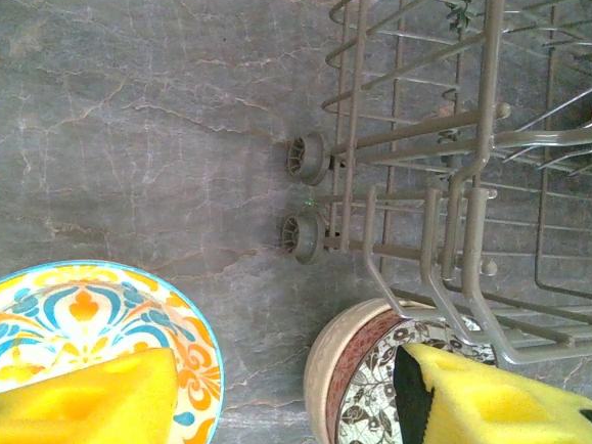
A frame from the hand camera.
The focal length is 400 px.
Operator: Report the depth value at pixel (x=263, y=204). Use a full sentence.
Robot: Relative to the camera, pixel (x=263, y=204) sits at a depth of 272 mm.
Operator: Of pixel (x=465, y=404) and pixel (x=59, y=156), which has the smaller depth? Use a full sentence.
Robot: Of the two, pixel (x=465, y=404) and pixel (x=59, y=156), the one nearest the camera is pixel (x=465, y=404).
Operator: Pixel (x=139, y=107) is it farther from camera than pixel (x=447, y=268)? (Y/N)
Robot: Y
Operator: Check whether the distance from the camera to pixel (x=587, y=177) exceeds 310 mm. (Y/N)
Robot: Y
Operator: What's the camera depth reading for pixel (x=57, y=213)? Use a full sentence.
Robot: The z-distance from the camera to pixel (x=57, y=213) is 216 mm.
